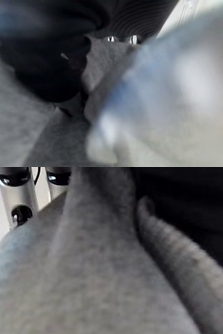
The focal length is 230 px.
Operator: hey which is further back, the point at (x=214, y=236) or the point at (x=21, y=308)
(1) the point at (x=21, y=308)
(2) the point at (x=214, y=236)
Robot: (2) the point at (x=214, y=236)
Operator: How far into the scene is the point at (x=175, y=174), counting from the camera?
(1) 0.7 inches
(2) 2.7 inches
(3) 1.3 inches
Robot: (2) 2.7 inches
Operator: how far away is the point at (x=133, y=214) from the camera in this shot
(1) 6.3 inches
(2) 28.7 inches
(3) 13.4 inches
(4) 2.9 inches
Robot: (4) 2.9 inches
